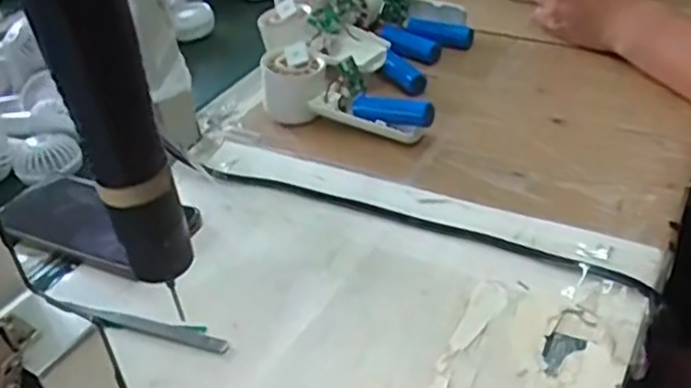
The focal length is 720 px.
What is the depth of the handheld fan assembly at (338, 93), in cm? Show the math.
Edges: (263, 102), (425, 129)
Real size ≈ 14.6 cm
Size in pixels = √((425 − 263)² + (129 − 102)²) = 164 px
Distance from the camera = focal length × real size / size in pixels = 720 × 14.6 / 164 = 64.1 cm
